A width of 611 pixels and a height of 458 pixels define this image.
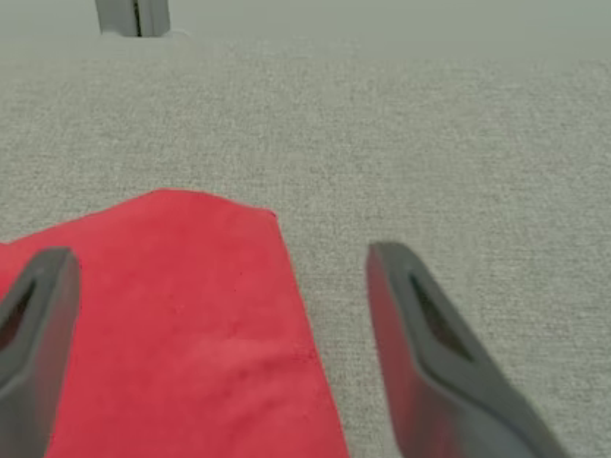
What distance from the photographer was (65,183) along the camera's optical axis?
294 millimetres

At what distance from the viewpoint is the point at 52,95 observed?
35.8 centimetres

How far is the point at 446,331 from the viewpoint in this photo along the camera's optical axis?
0.094 meters

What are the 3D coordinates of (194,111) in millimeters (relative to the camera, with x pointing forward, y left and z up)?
(348, 54, 57)

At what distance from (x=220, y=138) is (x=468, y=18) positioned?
0.469 metres

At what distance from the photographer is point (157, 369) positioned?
18.9 centimetres

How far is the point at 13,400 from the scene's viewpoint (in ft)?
0.249

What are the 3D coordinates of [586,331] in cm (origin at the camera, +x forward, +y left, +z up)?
(25.2, -9.0, -3.3)

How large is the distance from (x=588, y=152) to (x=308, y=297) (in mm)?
158

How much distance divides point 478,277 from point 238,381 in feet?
0.363

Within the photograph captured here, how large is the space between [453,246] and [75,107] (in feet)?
0.634

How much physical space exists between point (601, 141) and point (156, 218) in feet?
0.703

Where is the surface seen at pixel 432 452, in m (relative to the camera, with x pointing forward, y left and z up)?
(0.087, -0.014, -0.026)

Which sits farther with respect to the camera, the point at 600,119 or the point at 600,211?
the point at 600,119

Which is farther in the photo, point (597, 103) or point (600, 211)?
point (597, 103)

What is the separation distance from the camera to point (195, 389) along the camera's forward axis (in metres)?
0.189

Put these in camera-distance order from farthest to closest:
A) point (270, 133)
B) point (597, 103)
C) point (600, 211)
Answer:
point (597, 103)
point (270, 133)
point (600, 211)

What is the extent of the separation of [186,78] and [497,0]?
43.7 centimetres

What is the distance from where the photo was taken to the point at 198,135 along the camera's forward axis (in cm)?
32.9

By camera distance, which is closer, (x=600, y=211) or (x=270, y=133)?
(x=600, y=211)

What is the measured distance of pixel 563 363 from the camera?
0.794 ft

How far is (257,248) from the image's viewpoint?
0.757ft

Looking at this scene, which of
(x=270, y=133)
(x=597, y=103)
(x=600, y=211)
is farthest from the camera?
(x=597, y=103)
